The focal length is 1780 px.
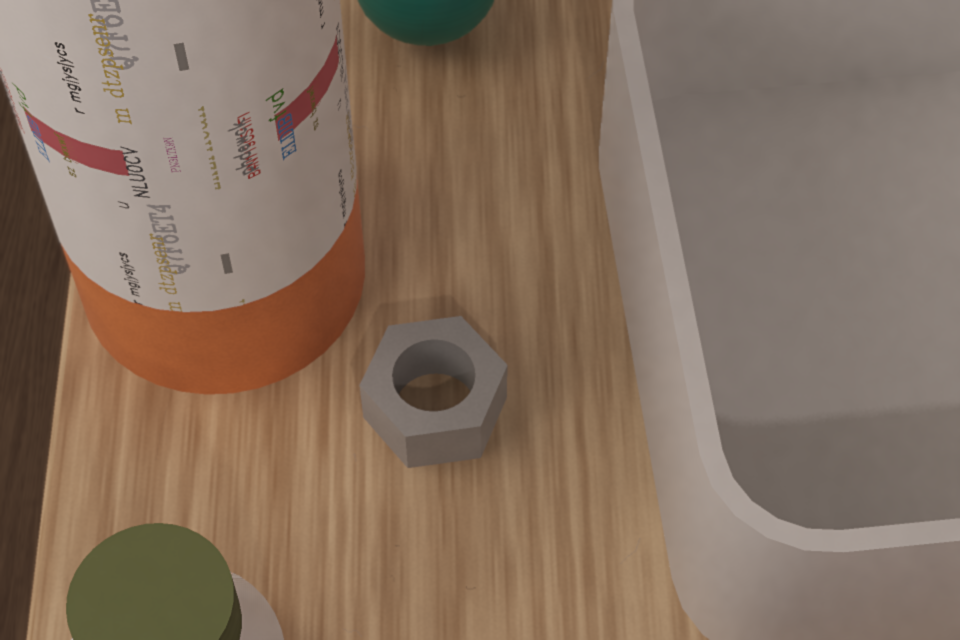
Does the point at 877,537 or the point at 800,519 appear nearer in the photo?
the point at 877,537

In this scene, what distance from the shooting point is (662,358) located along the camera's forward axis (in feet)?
1.359

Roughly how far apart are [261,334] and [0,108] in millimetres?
1015

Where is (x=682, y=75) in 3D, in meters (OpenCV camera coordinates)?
(0.057, -0.068, 0.499)

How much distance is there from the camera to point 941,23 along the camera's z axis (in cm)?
49.1

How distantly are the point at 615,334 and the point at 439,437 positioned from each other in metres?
0.061

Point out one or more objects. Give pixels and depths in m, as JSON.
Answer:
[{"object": "nut", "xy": [434, 356], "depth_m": 0.454}]

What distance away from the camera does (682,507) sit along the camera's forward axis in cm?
40.5

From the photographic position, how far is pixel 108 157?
0.375m

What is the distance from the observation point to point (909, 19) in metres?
0.489

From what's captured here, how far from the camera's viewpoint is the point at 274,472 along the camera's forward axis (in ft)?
1.464

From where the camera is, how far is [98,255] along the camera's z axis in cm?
41.3

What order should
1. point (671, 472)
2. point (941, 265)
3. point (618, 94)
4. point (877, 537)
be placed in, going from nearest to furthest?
point (877, 537), point (671, 472), point (618, 94), point (941, 265)

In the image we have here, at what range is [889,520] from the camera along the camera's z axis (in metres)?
0.436

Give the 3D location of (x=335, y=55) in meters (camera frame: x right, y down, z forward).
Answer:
(-0.032, -0.058, 0.390)

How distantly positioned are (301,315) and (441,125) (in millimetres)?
88

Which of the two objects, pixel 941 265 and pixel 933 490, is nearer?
pixel 933 490

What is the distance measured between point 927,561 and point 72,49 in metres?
0.203
